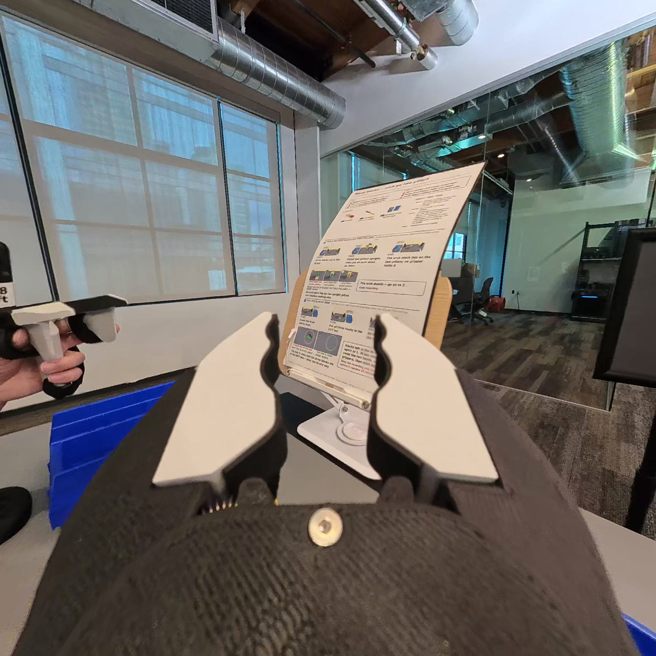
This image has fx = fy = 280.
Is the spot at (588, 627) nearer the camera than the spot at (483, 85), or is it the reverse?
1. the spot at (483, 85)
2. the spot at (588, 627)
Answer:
2
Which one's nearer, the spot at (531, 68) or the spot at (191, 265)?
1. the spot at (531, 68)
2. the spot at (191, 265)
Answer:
1
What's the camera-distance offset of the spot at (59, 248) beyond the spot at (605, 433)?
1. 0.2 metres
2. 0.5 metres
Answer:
2
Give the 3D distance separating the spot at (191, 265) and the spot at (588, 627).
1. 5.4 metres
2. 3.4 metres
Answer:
2
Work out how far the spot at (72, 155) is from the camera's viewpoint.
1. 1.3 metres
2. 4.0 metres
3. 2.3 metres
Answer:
3
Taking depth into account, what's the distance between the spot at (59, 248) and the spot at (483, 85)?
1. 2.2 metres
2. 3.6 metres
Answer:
2
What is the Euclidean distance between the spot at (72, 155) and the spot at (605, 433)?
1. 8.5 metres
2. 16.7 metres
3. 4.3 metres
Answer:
3
